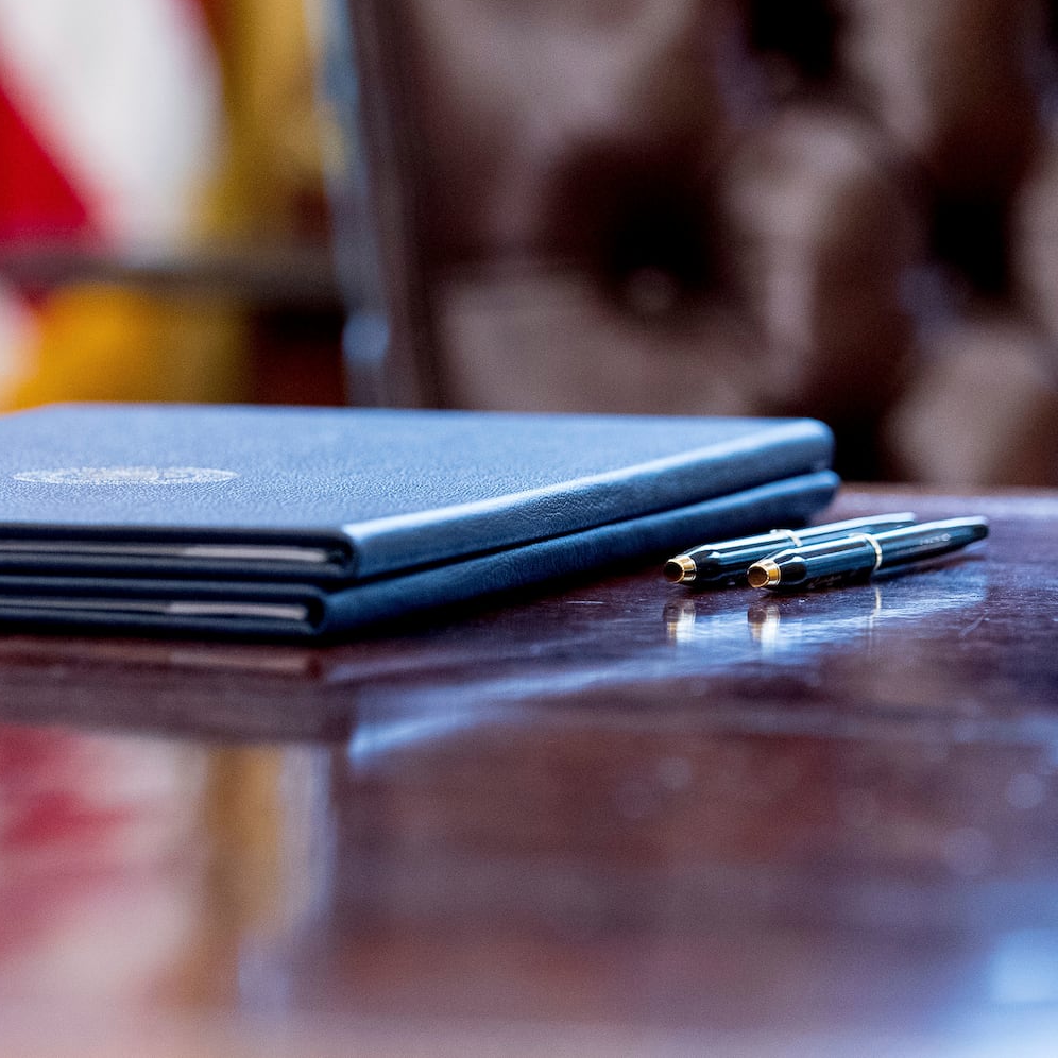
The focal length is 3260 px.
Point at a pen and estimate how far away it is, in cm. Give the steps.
Position in the image: (765, 545)
Edges: (663, 573), (910, 514)
Apparent span = √((910 − 663)² + (573 − 514)²) = 254 px
Physical span ≈ 7.1 cm
Distance from the camera = focal length × physical span / apparent span = 3260 × 7.1 / 254 = 91.1 cm
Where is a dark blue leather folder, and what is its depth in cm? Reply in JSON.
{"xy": [157, 518], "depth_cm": 79.6}
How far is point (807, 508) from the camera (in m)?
1.060
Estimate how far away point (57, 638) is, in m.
0.812
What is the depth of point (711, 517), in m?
0.982
